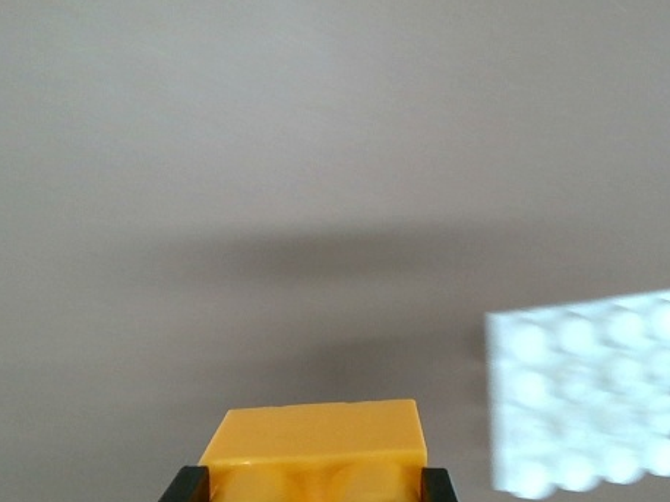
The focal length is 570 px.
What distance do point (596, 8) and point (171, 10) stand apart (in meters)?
0.24

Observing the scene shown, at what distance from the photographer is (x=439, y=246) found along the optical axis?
349 millimetres

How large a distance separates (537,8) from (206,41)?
188mm

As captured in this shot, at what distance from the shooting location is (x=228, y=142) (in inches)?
12.87

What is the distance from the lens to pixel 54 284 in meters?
0.33

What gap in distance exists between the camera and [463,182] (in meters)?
0.34

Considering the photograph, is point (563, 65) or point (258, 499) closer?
point (258, 499)

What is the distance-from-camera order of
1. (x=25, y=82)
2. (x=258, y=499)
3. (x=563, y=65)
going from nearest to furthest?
(x=258, y=499) < (x=25, y=82) < (x=563, y=65)

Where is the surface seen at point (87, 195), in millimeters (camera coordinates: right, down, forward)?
(-140, -31, 325)

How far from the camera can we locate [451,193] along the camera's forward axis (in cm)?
34.4

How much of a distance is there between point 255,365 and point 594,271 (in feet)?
0.74

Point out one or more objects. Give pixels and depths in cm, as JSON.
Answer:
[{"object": "yellow block", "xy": [315, 495], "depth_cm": 14.8}]

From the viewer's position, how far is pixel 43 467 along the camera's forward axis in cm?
35.1

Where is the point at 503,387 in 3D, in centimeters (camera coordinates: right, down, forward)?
(11.1, 9.0, 36.6)

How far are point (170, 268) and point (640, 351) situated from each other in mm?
305

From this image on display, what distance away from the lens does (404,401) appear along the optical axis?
0.18 meters

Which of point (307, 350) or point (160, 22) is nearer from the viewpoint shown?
point (160, 22)

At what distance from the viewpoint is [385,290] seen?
35.1 centimetres
